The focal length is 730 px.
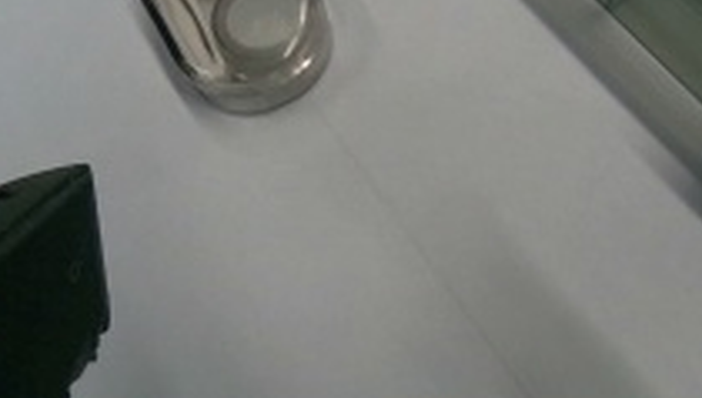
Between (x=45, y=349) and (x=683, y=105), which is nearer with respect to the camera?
(x=45, y=349)

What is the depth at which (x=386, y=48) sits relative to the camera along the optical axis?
0.191 meters

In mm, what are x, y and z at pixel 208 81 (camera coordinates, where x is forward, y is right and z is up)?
(179, -35, 29)

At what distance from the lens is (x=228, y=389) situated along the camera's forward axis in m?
0.170

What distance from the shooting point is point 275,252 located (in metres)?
0.179

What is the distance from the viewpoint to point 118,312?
180 millimetres

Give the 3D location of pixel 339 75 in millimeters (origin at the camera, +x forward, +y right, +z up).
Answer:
(192, -3, 33)

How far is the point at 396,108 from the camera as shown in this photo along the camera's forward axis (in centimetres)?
18.5

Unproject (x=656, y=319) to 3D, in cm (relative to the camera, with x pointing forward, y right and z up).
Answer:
(15.8, 6.7, -2.6)

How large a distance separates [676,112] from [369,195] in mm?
78

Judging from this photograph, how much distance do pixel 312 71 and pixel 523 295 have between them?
0.252 feet

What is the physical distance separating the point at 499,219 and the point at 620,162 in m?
0.032

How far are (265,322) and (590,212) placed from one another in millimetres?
80

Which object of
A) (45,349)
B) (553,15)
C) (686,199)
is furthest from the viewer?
(553,15)

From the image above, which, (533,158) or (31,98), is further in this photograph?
(31,98)

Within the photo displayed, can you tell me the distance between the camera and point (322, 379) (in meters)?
0.167

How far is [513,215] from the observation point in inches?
6.73

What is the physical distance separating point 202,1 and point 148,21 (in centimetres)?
3.0

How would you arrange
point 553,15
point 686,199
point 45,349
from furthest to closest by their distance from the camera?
1. point 553,15
2. point 686,199
3. point 45,349

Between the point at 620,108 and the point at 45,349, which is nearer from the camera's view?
the point at 45,349

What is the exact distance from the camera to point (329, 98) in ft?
0.623

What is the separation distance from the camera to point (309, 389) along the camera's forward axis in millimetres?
167

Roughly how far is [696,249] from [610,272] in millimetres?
20
